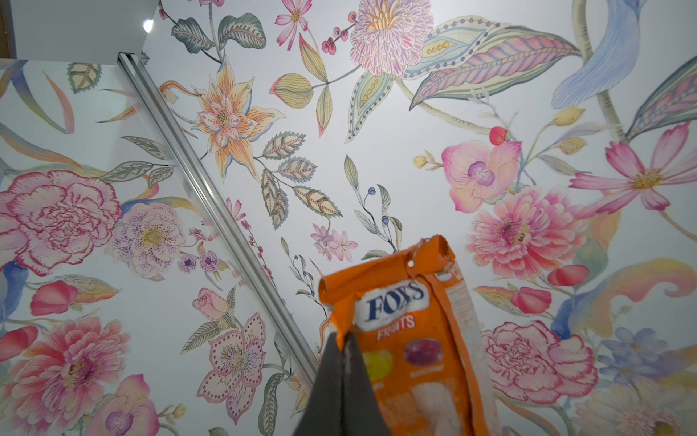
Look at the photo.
[INFO] range to the spot at (x=312, y=158): 413 millimetres
[INFO] lens-to-spot at (x=50, y=182) distance: 394 millimetres
[INFO] shallower of the spot at (x=503, y=325) and the spot at (x=247, y=248): The spot at (x=503, y=325)
[INFO] 3D distance between the spot at (x=312, y=158) and the spot at (x=247, y=248): 286 millimetres
[INFO] camera range to the spot at (x=134, y=64): 521 millimetres
[INFO] true distance the spot at (x=206, y=62) to the spot at (x=183, y=266): 371 millimetres
[INFO] line length the spot at (x=50, y=182) to the spot at (x=503, y=325): 734 millimetres
[INFO] camera-to-spot at (x=206, y=62) distance: 450 millimetres
